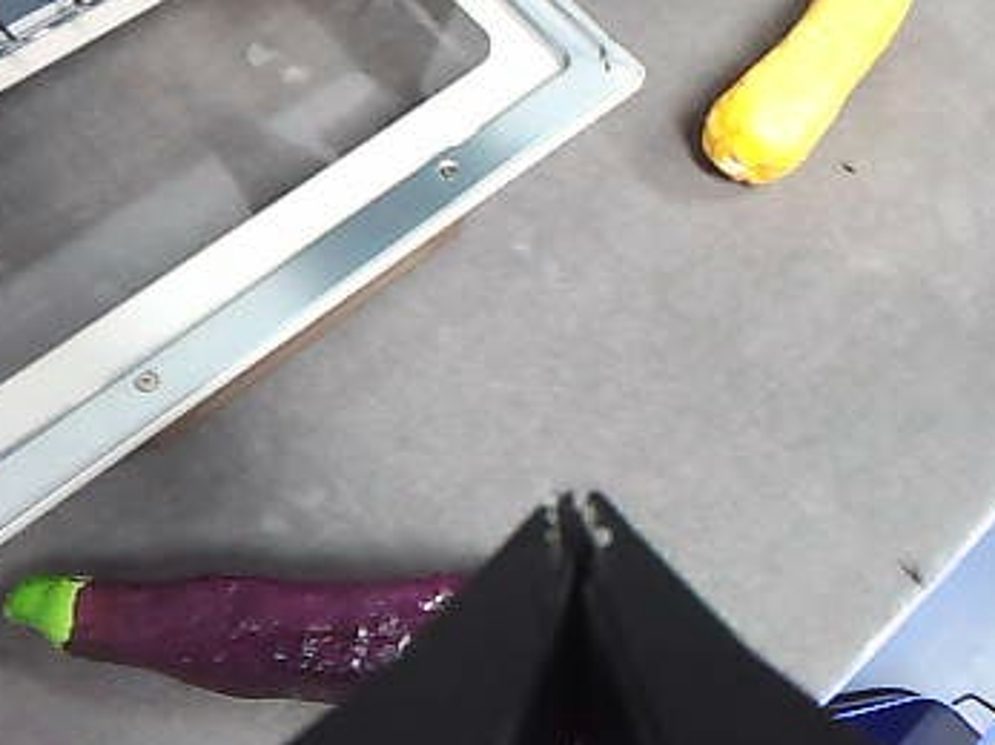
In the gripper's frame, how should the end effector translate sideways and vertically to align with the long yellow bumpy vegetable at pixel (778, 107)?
right 7.6 centimeters / down 4.2 centimeters
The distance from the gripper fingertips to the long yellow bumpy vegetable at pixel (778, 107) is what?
~38.7 centimeters
